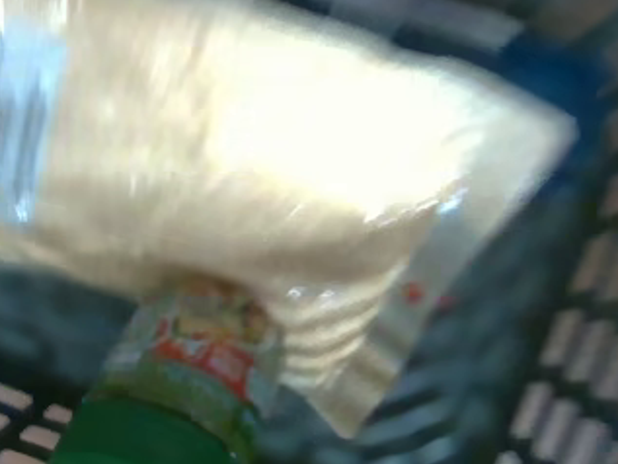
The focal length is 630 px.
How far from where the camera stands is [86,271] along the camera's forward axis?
262 mm

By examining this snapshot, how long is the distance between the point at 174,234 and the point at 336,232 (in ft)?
0.200

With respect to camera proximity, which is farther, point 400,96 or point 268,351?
point 268,351

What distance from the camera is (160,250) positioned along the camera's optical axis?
0.240 m

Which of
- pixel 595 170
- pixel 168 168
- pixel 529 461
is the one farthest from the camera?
pixel 595 170

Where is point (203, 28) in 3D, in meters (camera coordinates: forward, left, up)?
(0.217, 0.036, 0.069)

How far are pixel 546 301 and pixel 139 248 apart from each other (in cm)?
18.7

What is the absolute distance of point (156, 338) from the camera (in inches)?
8.67

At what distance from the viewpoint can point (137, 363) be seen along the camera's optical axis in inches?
8.35

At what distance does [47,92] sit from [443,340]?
0.211 metres

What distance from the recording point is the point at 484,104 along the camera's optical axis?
0.208 meters

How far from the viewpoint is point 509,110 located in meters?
0.208

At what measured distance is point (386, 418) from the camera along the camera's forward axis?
12.43 inches

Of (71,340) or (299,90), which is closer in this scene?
(299,90)

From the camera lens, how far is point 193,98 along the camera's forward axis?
219mm

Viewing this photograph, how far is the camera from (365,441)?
31.6 cm

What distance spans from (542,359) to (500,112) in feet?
0.447

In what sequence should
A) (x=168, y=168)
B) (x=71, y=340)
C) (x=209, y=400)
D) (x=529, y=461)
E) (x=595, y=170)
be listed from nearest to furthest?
(x=209, y=400) → (x=168, y=168) → (x=529, y=461) → (x=595, y=170) → (x=71, y=340)

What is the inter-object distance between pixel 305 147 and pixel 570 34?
0.373ft

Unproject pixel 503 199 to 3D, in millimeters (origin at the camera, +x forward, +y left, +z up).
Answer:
(216, -63, 10)

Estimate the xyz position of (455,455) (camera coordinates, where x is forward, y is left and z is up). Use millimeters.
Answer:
(315, -72, -111)

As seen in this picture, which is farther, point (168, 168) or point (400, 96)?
point (168, 168)

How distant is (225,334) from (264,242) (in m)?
0.036
